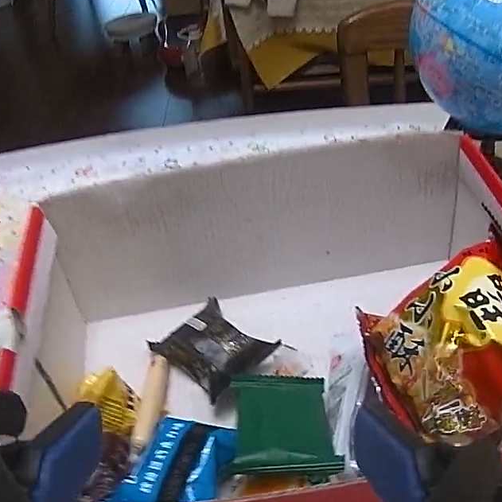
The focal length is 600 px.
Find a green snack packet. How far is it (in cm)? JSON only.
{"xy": [284, 435], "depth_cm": 28.6}
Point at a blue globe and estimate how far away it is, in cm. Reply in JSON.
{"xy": [496, 25], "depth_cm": 33.4}
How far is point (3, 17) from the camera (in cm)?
390.7
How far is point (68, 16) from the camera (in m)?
3.605
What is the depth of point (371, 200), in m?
0.383
